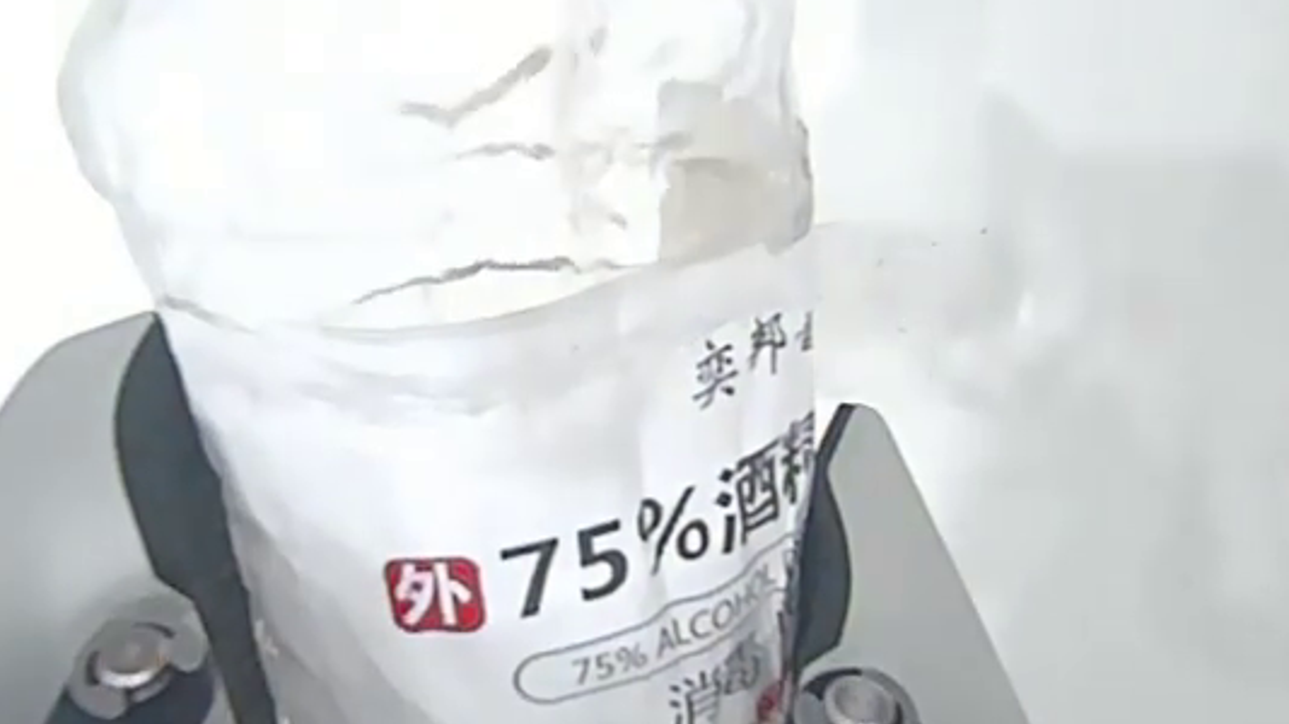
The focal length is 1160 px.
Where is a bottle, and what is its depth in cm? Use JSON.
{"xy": [430, 114], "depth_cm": 8.1}
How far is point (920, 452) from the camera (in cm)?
29.9
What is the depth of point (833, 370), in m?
0.301
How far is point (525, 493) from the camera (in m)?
0.093
